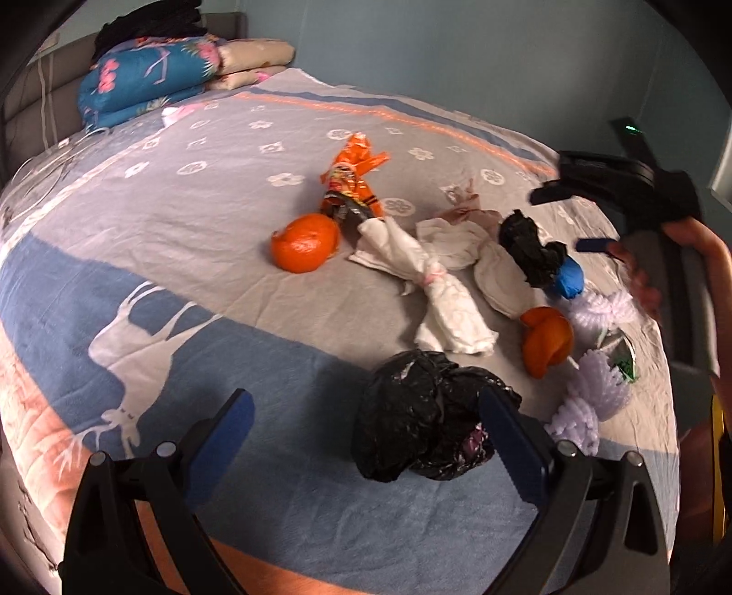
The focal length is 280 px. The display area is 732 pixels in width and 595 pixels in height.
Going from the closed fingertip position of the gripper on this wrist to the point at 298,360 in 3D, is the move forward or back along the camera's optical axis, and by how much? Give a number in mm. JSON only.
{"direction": "forward", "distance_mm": 38}

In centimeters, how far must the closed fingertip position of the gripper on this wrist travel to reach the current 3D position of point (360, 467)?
4.0

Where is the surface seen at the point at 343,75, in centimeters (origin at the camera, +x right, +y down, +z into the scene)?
(-13.9, -146.6, 129.0)

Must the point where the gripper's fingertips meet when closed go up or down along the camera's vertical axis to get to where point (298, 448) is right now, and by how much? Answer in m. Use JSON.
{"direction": "down", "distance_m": 0.037}

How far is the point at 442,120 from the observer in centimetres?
59.9

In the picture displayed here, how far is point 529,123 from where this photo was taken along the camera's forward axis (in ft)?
3.568

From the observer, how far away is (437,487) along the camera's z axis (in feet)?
0.424

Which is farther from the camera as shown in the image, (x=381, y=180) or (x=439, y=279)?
(x=381, y=180)

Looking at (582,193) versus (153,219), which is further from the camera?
(153,219)

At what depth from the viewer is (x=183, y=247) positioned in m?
0.213

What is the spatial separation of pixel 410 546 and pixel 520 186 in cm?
53.2

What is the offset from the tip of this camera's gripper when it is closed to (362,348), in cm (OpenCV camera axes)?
(-0.2, -1.0, 5.5)

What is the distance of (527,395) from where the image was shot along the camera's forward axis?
17.8cm

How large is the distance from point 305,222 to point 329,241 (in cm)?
2.6

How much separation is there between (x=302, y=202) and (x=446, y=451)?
0.283 metres

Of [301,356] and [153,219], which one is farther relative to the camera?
[153,219]

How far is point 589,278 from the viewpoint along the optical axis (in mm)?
315

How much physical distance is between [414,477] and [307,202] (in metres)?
0.282

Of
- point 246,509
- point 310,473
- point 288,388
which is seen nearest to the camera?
point 246,509

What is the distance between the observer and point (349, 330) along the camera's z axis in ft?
0.635

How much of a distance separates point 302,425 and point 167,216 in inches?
10.40

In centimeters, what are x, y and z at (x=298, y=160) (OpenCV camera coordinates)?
(-10.0, -22.0, 36.2)

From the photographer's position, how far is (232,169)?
1.071 ft

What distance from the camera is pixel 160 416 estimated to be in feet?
0.382

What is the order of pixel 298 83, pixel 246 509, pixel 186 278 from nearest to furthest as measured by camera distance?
pixel 246 509
pixel 186 278
pixel 298 83

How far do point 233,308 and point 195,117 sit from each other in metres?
0.605

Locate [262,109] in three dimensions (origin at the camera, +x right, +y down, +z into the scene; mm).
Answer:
(-239, -467, 493)
